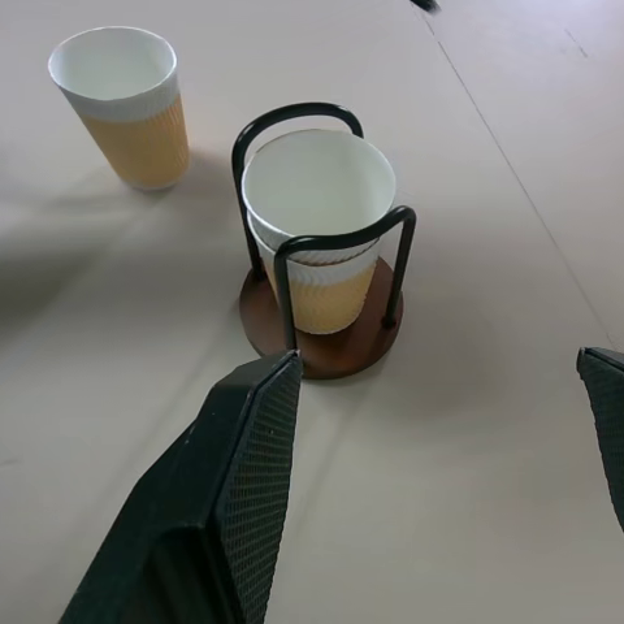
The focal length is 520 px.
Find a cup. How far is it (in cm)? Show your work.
Position in the image: (113, 72)
Edges: (90, 132), (176, 74)
Apparent span = sqrt((176 - 90)^2 + (132 - 74)^2) = 104 px
True span: about 6.7 cm
Depth = focal length * true span / apparent span = 520 * 6.7 / 104 = 33.5 cm
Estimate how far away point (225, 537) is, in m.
0.060
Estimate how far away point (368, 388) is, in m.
0.315
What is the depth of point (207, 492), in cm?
6.0
